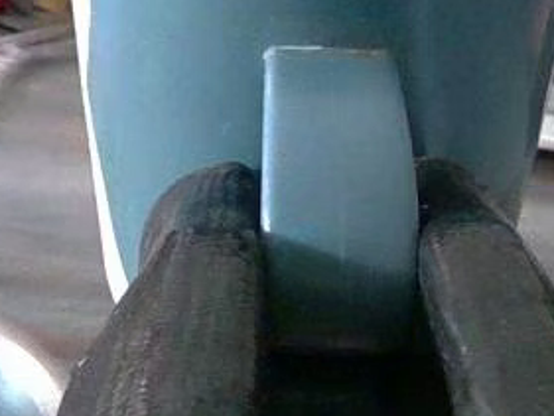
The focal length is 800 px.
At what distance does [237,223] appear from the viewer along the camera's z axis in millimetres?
77

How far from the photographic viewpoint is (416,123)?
3.86 inches

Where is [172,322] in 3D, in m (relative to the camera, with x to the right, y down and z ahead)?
(-0.008, 0.009, 0.064)

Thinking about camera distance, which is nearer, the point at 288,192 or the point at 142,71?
the point at 288,192

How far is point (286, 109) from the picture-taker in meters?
0.082

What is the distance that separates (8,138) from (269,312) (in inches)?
12.08

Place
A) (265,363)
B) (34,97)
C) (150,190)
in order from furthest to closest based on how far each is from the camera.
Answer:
1. (34,97)
2. (150,190)
3. (265,363)

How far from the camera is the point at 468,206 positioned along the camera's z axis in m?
0.082

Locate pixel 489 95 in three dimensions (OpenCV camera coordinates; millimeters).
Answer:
(27, -14, 102)

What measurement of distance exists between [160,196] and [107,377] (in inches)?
1.64

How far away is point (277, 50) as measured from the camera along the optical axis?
0.289 feet

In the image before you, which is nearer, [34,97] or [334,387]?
[334,387]

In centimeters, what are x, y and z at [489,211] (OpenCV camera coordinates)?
(2.2, 0.0, 8.3)

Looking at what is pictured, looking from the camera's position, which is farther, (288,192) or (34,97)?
(34,97)

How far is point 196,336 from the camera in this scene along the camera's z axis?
0.206 feet

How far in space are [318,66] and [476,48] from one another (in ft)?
0.069

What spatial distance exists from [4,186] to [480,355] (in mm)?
287

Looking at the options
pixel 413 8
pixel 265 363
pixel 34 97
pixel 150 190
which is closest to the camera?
pixel 265 363

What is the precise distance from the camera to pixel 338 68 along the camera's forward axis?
85 millimetres

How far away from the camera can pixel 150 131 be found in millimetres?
106

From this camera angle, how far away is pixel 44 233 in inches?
11.71

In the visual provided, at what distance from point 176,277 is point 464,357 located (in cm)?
2.4
